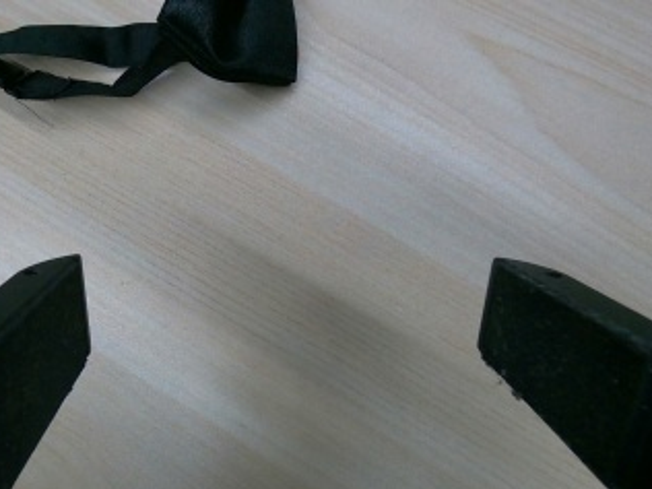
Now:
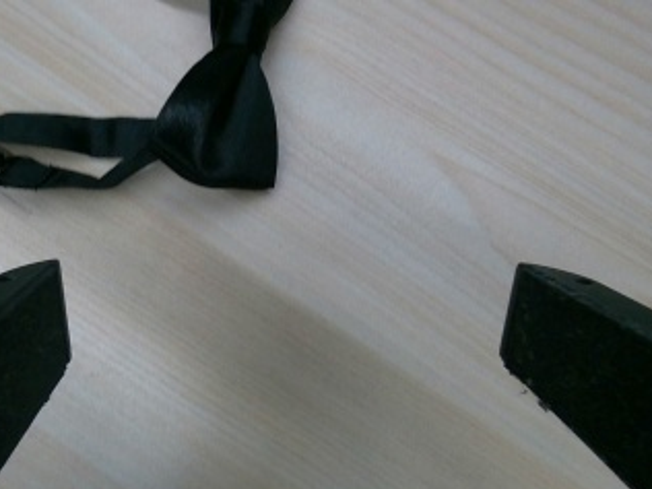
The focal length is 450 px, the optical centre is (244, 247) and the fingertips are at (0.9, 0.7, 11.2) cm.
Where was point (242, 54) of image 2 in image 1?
out of view
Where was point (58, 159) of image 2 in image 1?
[76, 73]
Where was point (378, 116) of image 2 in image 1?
out of view
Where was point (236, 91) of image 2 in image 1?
out of view
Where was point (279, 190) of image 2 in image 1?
[301, 85]
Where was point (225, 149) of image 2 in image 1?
[241, 35]
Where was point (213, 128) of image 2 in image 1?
[227, 13]
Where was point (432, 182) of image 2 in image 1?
[468, 64]
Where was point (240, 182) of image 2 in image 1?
[260, 77]
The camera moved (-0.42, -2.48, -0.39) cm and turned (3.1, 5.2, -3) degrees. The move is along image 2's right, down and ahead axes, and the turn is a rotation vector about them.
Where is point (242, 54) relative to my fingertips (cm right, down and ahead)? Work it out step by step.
Same point in image 1: out of view, so can't triangulate
Depth by eye ≈ 14.1 cm
Right of the camera = (x - centre x) · depth / focal length = (242 - 244) · 14.1 / 450 = -0.1 cm
Down from the camera = (y - centre y) · depth / focal length = (54 - 247) · 14.1 / 450 = -6.0 cm
Offset = (right, down, depth) - fingertips = (-0.1, -6.0, 14.1) - (0.9, 0.7, 11.2) = (-1.0, -6.7, 2.9) cm
If I closed now, would that point be between the fingertips? no
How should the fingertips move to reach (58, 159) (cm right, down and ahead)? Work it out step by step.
Same point in image 1: (76, 73)
Lens distortion: small
Corrected for the turn = (76, 73) rotated by (-3.1, -5.2, 3) degrees = (41, 85)
Disparity in y = 85 - 159 = -74 px
Pixels from centre = 85 - 247 = -162 px
Depth = (focal length · move down - pixels from centre · move ahead) / disparity = (450 · (-2.48) - (-162) · (-0.39)) / (-74) = (-1116 - 63.18) / (-74) = -1179.18 / (-74) = 15.9 cm
Right of the camera = (x - centre x) · depth / focal length = (58 - 244) · 15.9 / 450 = -6.6 cm
Down from the camera = (y - centre y) · depth / focal length = (159 - 247) · 15.9 / 450 = -3.1 cm
Offset = (right, down, depth) - fingertips = (-6.6, -3.1, 15.9) - (0.9, 0.7, 11.2) = (-7.5, -3.8, 4.7) cm
If I closed now, would that point be between the fingertips? no
